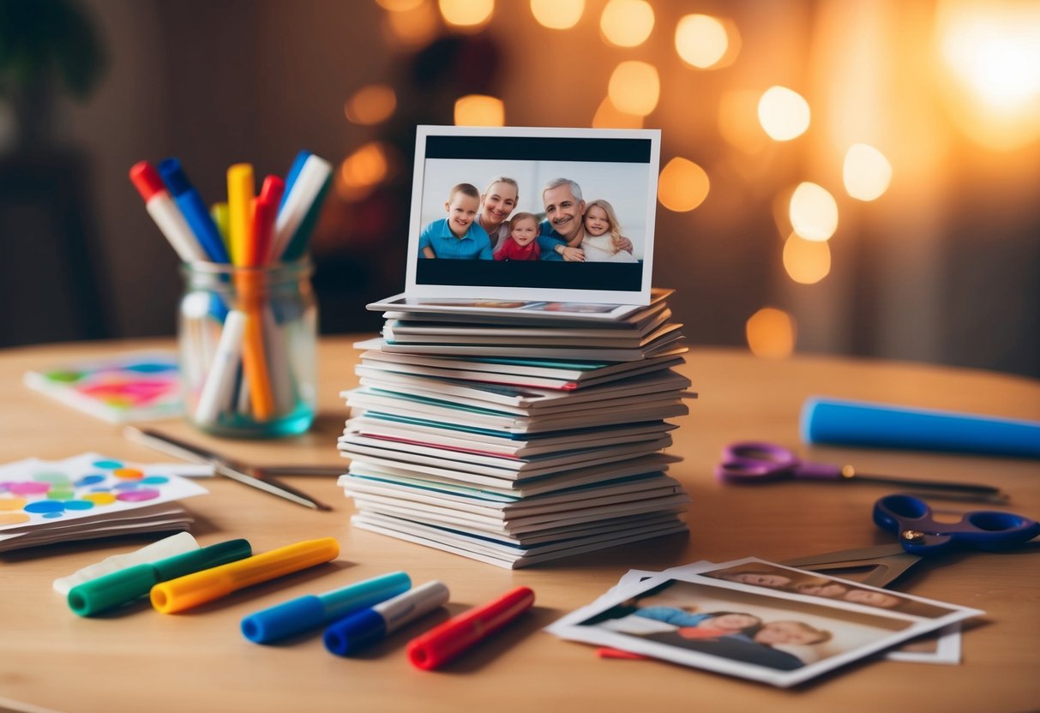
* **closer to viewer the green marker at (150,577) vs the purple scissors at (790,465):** green marker
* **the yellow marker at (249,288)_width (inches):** 0.6
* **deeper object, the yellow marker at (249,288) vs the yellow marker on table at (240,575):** yellow marker
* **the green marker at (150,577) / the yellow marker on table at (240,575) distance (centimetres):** 3.5
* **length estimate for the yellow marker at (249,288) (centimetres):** 13.4
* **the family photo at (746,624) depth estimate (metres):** 0.641
